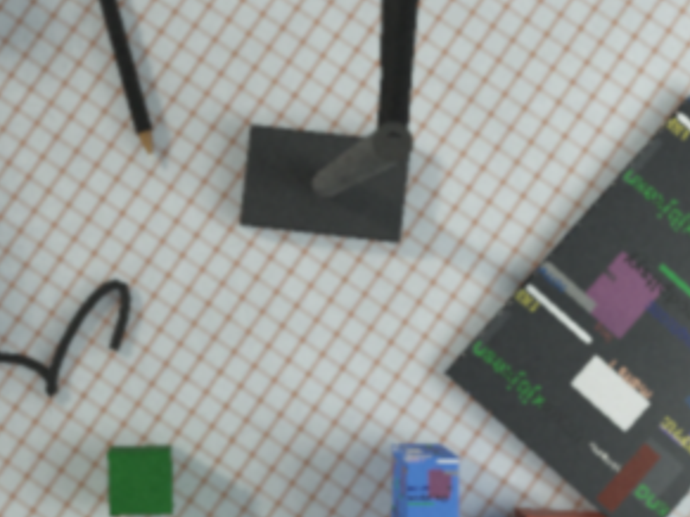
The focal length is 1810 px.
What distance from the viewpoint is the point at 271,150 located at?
1.059m

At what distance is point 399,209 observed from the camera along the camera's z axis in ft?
3.496

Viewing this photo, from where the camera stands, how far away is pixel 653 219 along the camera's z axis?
1079 mm

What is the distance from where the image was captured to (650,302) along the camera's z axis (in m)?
1.079

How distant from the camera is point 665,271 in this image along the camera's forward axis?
1.080 meters

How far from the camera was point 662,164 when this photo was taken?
1080mm

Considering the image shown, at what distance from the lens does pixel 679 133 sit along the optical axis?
3.546 ft
